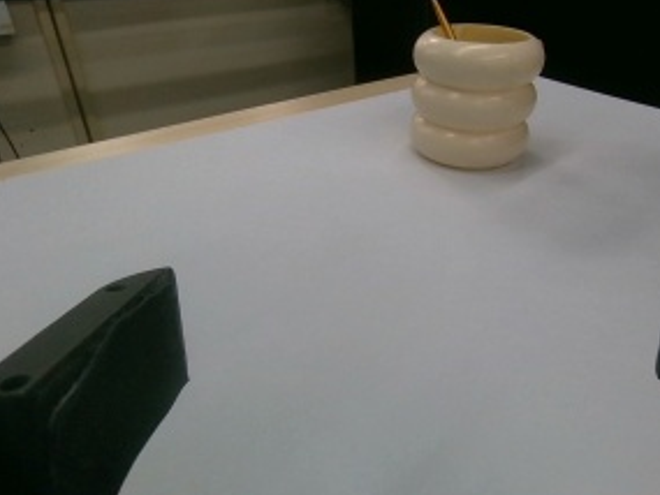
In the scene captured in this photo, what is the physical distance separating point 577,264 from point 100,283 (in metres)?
0.281

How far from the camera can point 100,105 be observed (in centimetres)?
147.8

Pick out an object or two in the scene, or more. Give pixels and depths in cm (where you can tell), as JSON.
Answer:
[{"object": "holder", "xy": [478, 93], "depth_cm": 37.3}, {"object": "thin wooden stick", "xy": [443, 17]}]

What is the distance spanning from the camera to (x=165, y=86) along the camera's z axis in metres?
1.552

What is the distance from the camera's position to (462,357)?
0.236 m

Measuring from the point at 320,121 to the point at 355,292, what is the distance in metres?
0.276

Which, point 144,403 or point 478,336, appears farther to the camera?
point 478,336

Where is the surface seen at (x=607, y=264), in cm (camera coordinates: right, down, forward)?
(17.1, 1.1, 29.5)

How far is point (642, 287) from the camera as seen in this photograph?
0.274 metres

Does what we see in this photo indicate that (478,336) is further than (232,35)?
No

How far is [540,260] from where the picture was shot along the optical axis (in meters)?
0.300

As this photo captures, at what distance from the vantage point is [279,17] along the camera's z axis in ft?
5.417

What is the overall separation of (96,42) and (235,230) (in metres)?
1.320

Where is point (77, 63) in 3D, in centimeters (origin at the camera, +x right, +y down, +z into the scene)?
(-67.2, -49.3, 139.9)

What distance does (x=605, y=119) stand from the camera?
1.671 ft

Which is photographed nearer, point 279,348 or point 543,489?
point 543,489

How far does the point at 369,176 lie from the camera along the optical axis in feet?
1.315

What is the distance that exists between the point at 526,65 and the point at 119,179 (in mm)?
323
